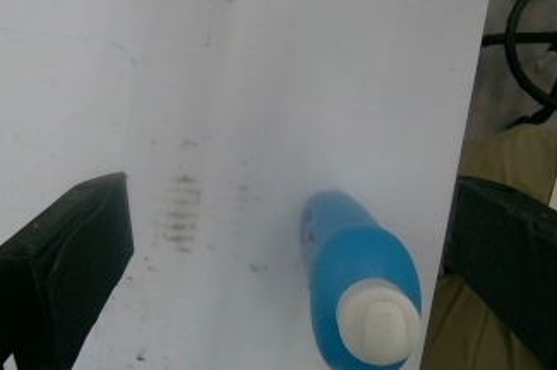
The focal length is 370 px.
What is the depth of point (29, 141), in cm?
36.1
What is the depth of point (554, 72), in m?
0.893
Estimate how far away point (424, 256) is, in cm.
33.3
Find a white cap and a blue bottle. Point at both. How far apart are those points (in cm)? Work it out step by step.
White cap: pixel (377, 314), depth ~ 14.6 cm
Blue bottle: pixel (357, 261), depth ~ 17.4 cm
Difference in the image plane ~ 1.4 cm
Depth difference = 17.4 - 14.6 = 2.8 cm
Total distance = sqrt(difference in the image plane**2 + depth difference**2) = sqrt(1.4**2 + 2.8**2) = 3.1 cm
